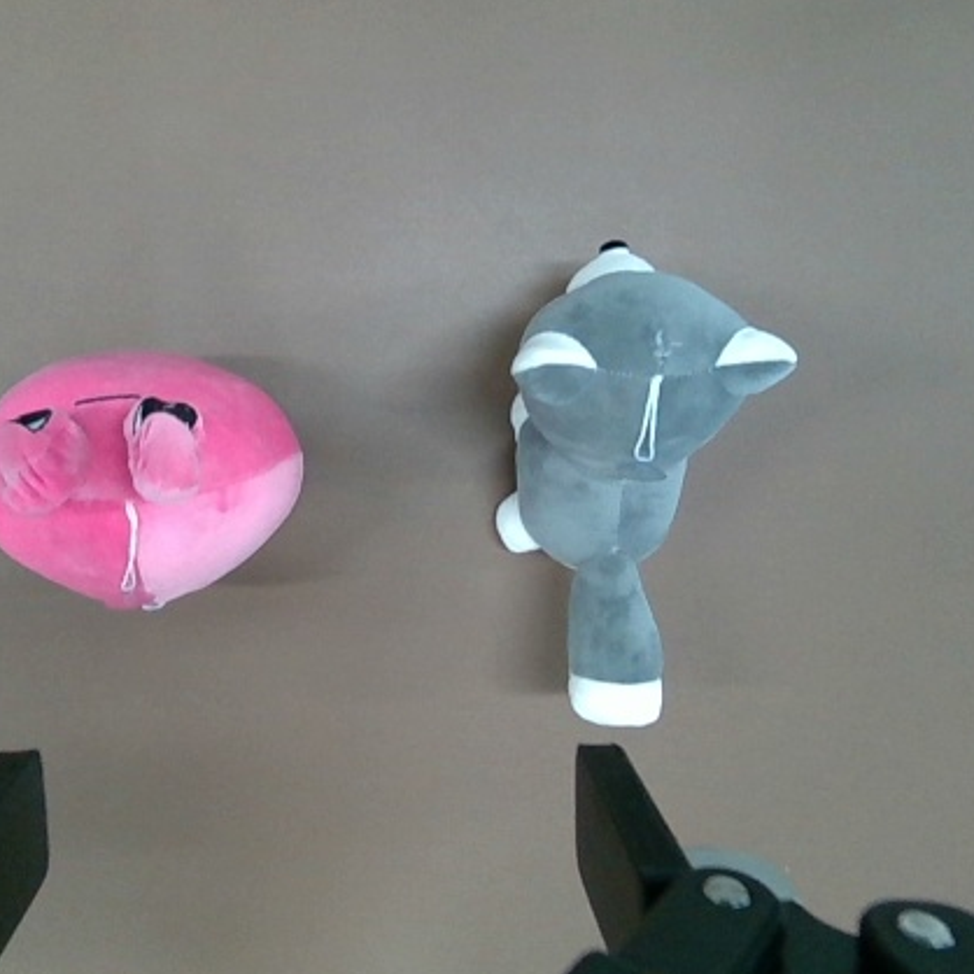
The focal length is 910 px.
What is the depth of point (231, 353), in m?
0.597
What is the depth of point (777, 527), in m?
0.611
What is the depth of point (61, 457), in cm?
42.4
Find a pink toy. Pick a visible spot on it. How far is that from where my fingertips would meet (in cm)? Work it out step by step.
Where the fingertips would meet: pixel (312, 763), depth: about 16.4 cm
Pink toy: pixel (129, 476), depth: about 44.2 cm
Forward = object depth - fingertip depth = 44.2 - 16.4 = 27.8 cm
Right of the fingertips: about -10.8 cm
Down from the fingertips: about -3.9 cm
Total distance = sqrt(forward^2 + right^2 + down^2) = sqrt(27.8^2 + (-10.8)^2 + (-3.9)^2) = 30.1 cm
